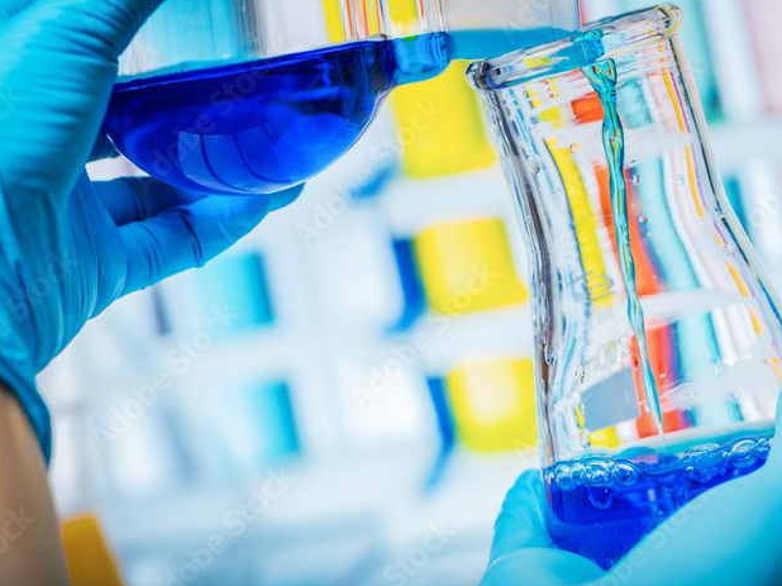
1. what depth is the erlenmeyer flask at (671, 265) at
35.5 cm.
